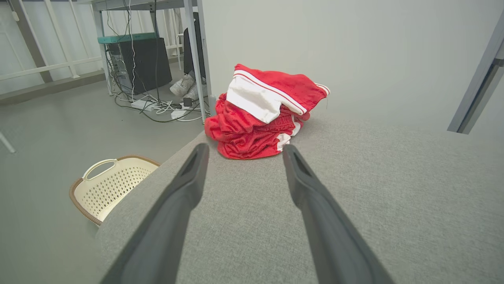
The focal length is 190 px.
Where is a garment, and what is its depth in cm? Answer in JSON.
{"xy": [265, 105], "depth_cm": 30.4}
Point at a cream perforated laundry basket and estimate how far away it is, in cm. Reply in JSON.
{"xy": [99, 191], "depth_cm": 59.1}
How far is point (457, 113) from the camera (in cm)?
60.3
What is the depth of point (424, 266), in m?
0.17
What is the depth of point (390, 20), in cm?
57.2
